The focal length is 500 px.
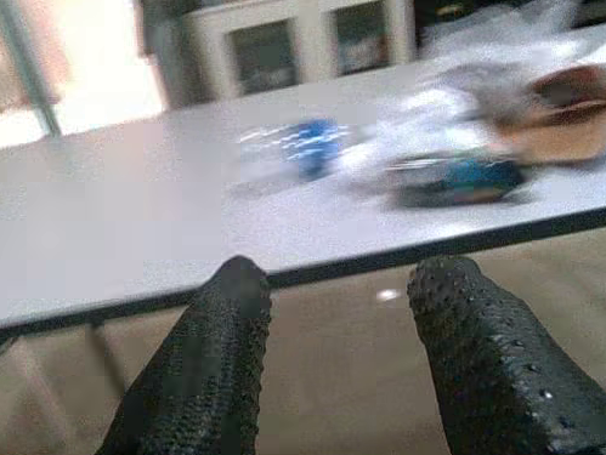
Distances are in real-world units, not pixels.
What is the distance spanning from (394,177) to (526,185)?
0.090m

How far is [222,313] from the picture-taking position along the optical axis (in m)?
0.074

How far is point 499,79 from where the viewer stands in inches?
16.13

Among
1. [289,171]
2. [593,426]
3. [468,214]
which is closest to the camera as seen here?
[593,426]

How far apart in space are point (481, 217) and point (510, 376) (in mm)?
263

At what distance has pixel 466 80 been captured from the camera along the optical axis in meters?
0.422

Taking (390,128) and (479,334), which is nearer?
(479,334)

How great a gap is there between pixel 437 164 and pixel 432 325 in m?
0.269

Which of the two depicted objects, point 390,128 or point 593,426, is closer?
point 593,426

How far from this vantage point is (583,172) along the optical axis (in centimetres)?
33.4

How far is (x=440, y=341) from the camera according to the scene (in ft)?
0.268

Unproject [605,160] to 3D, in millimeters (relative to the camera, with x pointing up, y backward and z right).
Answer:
(47, -343, 213)

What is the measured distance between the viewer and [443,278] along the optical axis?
0.086m

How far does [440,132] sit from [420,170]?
0.231 feet

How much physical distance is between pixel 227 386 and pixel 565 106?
1.389 feet

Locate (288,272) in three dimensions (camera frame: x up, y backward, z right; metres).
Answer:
(-0.027, -0.298, -0.009)

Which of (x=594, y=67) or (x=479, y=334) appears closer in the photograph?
(x=479, y=334)

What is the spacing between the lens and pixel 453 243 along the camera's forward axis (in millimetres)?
300

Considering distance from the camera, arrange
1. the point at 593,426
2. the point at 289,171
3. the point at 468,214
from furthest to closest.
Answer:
the point at 289,171, the point at 468,214, the point at 593,426

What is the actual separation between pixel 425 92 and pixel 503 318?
0.397m

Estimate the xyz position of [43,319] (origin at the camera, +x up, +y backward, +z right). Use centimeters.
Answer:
(-5.7, -30.0, -16.0)

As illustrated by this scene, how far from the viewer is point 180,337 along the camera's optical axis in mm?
70

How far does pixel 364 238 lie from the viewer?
0.315 metres
